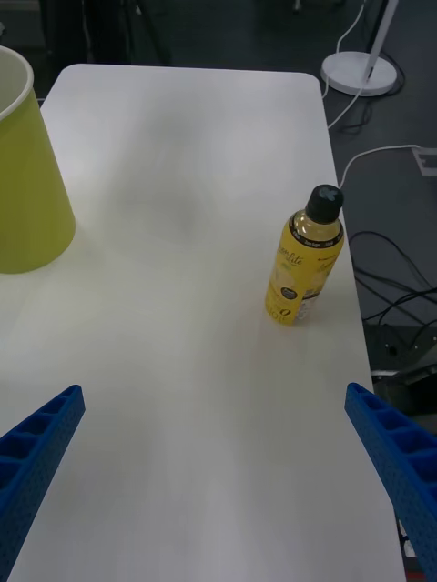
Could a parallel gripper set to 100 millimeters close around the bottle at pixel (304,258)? yes
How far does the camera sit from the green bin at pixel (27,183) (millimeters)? 424 millimeters
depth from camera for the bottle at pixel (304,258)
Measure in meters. 0.347 meters
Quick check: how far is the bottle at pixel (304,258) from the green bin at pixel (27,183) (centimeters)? 33.5 centimeters
